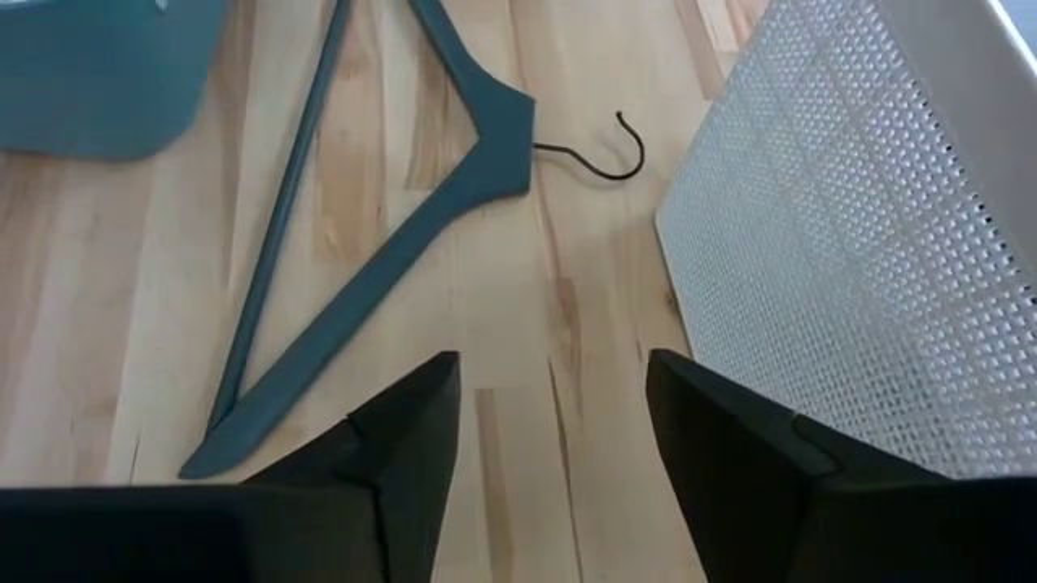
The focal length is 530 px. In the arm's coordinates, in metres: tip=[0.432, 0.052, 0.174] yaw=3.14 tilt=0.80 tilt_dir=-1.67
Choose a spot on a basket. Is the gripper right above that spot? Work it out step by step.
Basket: pixel (857, 211)
Where the gripper would land: (500, 475)
Gap right in the image ≈ 0.114 m
Gap up in the image ≈ 0.074 m
Image right, in the arm's axes = (cos(yaw), sin(yaw)) = (cos(3.14), sin(3.14)) = (-1.000, 0.002)
Image up, in the arm's axes = (-sin(yaw), cos(yaw)) = (-0.002, -1.000)
Move = gap right × image right + gap up × image up = 0.114 × (-1.000, 0.002) + 0.074 × (-0.002, -1.000) = (-0.114, -0.074) m
Goal = tip + move = (0.432, 0.052) + (-0.114, -0.074) = (0.318, -0.022) m
Length of the move = √((-0.114)² + (-0.074)²) = 0.136 m
Lined up (within 0.02 m)? 0.136 ≥ 0.02, so no
